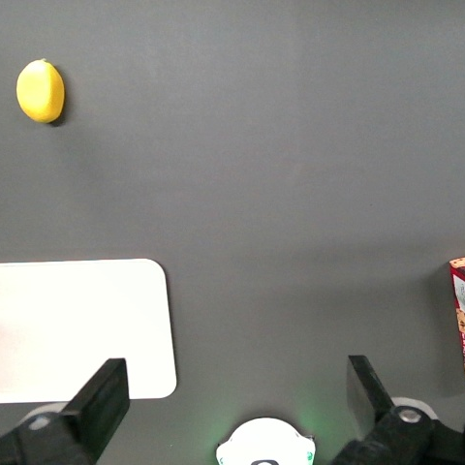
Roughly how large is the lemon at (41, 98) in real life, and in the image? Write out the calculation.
Real span ≈ 8.6 cm
Edges: (41, 59), (41, 122)
Apparent span = 122 - 59 = 63 px
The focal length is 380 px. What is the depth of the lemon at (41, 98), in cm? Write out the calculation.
Distance from the camera = focal length × real span / apparent span = 380 × 8.6 / 63 = 51.9 cm
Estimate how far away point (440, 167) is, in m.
0.577
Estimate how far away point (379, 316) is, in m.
0.637
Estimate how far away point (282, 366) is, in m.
0.665
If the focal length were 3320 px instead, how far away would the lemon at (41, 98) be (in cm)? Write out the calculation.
Distance from the camera = focal length × real span / apparent span = 3320 × 8.6 / 63 = 453.2 cm
